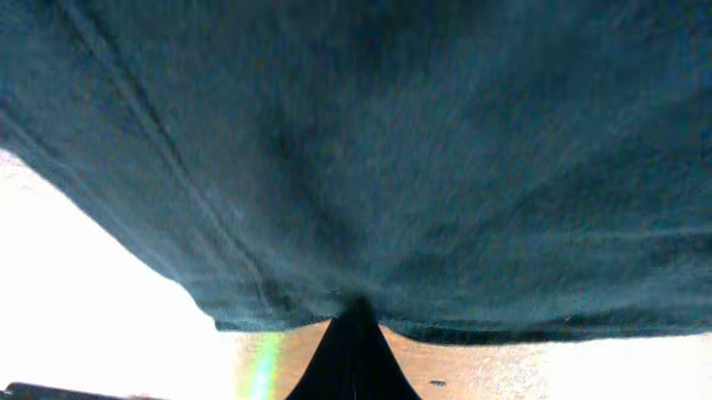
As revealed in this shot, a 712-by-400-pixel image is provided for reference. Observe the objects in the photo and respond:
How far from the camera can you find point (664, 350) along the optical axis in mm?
88

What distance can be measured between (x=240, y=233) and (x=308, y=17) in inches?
1.94

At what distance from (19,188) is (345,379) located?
3.00 inches

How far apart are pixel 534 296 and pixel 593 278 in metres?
0.012

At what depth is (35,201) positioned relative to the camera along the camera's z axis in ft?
0.251

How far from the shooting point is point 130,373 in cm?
20.7

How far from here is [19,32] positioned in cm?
4.6

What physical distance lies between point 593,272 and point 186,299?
0.105 meters

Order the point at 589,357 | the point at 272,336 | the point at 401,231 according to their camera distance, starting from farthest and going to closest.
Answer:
the point at 272,336 → the point at 589,357 → the point at 401,231

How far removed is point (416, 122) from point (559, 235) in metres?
0.034

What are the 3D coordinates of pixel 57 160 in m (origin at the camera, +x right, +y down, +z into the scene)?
(-0.055, -0.007, 0.066)

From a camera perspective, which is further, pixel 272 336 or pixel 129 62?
pixel 272 336

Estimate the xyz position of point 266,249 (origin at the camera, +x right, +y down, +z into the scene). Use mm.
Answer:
(-20, 11, 80)

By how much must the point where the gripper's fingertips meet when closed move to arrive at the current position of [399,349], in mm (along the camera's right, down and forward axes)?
(14, 13, 17)

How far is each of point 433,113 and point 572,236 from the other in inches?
1.39

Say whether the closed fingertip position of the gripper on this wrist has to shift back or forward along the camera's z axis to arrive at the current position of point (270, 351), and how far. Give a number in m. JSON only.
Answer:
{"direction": "forward", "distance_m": 0.040}

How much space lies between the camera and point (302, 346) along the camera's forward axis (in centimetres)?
12.4

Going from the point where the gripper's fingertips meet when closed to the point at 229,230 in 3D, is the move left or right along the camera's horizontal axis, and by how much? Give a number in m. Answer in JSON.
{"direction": "left", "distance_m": 0.026}

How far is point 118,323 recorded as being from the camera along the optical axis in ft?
0.447

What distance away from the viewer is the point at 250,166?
0.060 metres

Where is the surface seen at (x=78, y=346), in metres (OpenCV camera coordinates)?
(-0.135, 0.070, 0.173)

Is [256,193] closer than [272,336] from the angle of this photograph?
Yes

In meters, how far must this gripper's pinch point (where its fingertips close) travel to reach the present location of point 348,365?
0.028

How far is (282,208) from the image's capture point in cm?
6.7

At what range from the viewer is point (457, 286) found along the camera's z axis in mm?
80

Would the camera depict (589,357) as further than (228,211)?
Yes

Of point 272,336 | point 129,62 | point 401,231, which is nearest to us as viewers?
point 129,62
